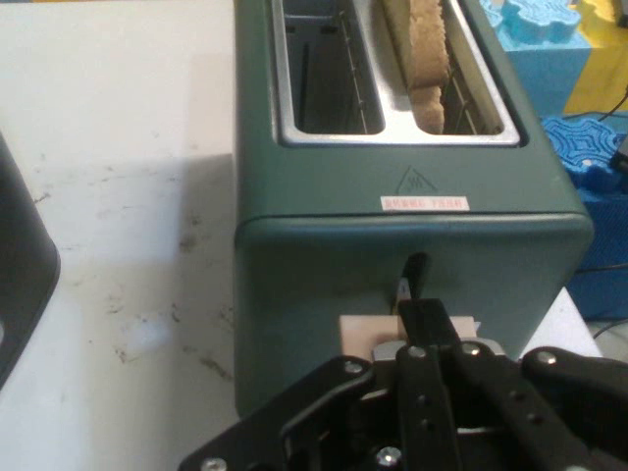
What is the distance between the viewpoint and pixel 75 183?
414 mm

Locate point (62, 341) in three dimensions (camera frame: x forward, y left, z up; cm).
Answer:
(33.2, 14.0, -6.0)

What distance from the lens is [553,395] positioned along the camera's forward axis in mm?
134

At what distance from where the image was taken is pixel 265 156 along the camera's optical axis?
0.695 feet

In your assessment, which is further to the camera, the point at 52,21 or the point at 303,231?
the point at 52,21

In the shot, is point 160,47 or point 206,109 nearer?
point 206,109

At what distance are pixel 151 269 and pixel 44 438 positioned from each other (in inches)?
4.45

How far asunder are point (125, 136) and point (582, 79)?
90.3 cm

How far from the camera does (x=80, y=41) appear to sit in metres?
0.531

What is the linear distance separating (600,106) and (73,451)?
1118 millimetres

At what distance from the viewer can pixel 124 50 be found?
20.75 inches

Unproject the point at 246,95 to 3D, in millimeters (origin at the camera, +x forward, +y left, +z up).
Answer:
(236, 27, 55)

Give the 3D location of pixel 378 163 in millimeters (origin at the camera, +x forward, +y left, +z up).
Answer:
(213, -23, 26)

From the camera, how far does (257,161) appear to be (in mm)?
211

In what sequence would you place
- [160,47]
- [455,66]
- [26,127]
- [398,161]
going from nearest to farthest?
[398,161] → [455,66] → [26,127] → [160,47]

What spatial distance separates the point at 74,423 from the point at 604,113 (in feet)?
3.687

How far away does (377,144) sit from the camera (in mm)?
220

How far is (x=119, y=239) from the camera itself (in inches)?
15.13

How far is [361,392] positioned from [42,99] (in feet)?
1.418

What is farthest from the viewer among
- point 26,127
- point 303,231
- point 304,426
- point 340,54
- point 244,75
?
point 26,127

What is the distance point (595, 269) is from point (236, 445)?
0.893m

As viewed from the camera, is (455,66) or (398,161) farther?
(455,66)

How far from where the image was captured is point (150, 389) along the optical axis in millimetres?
318
